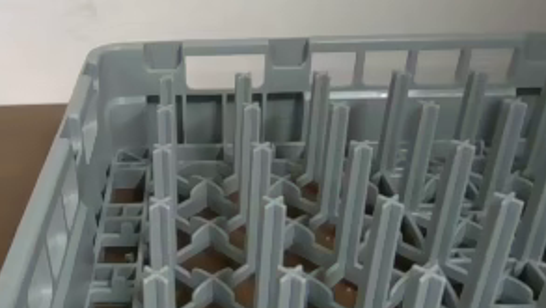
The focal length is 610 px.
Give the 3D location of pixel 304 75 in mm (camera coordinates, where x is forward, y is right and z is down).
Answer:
(494, 22, -62)

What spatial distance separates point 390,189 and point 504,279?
104 millimetres

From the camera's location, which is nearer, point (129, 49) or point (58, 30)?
point (129, 49)

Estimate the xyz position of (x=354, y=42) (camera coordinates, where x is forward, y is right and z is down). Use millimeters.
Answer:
(511, 63, -90)

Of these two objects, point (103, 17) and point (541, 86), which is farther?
point (103, 17)

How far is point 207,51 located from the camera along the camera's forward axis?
0.487m

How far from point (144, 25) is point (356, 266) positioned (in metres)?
0.341

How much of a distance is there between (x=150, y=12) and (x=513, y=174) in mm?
347

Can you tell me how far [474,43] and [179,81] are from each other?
23.3 centimetres

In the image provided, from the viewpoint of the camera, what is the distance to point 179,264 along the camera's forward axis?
37.5cm

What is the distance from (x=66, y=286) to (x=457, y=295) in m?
0.227

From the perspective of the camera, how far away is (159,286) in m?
0.234

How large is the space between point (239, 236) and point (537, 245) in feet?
0.578

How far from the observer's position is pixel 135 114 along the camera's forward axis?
0.477 m

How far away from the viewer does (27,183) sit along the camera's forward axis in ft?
1.539

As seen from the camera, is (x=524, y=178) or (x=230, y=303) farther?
(x=524, y=178)

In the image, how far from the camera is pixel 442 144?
498 mm

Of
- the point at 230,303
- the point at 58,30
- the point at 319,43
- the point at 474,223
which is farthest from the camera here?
the point at 58,30

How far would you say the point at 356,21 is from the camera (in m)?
0.629

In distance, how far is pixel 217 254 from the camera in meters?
0.388

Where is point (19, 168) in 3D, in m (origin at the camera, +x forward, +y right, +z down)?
(0.490, -0.217, 0.012)

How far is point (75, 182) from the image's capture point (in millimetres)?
321

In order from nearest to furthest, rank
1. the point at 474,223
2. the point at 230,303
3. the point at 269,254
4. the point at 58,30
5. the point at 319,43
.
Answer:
1. the point at 269,254
2. the point at 230,303
3. the point at 474,223
4. the point at 319,43
5. the point at 58,30
